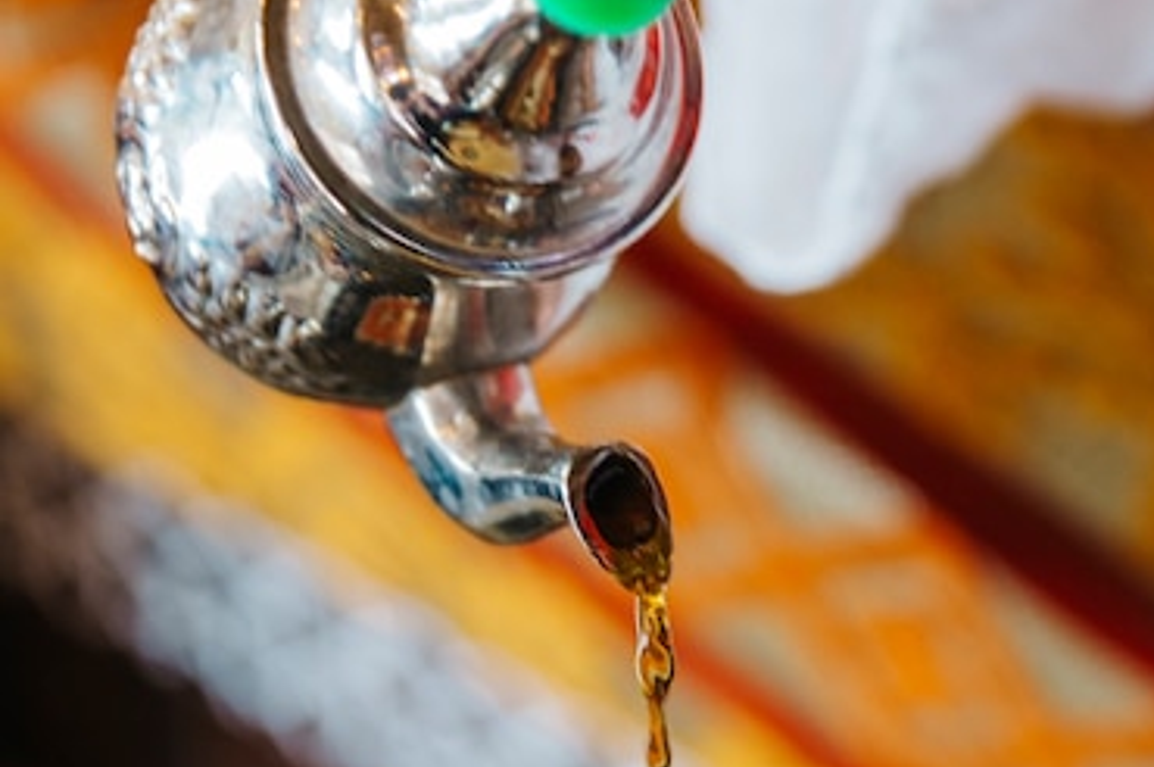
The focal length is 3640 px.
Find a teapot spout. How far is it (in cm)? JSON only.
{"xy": [531, 475], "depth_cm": 70.1}
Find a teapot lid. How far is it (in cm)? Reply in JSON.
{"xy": [484, 51], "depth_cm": 63.6}
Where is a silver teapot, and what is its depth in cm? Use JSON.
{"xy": [425, 144], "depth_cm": 64.7}
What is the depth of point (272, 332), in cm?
71.1
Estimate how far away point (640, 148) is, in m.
0.663
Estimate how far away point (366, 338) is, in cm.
70.5
